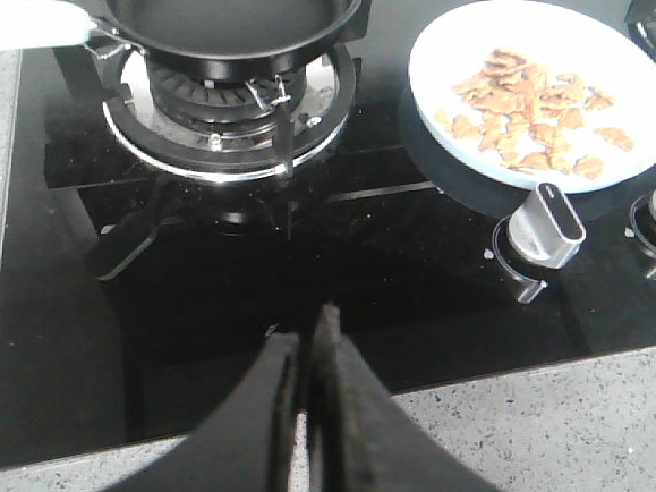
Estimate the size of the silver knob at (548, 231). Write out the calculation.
True span: about 4.1 cm
Edges: (522, 205), (572, 255)
Apparent span = sqrt((572 - 522)^2 + (255 - 205)^2) = 71 px
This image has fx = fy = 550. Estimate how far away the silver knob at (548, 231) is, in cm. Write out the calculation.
Depth = focal length * true span / apparent span = 550 * 4.1 / 71 = 31.8 cm
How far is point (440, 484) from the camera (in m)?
0.06
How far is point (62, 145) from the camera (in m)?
0.37
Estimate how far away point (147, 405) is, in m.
0.28
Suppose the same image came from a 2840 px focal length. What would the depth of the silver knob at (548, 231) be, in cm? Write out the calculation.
Depth = focal length * true span / apparent span = 2840 * 4.1 / 71 = 164.0 cm
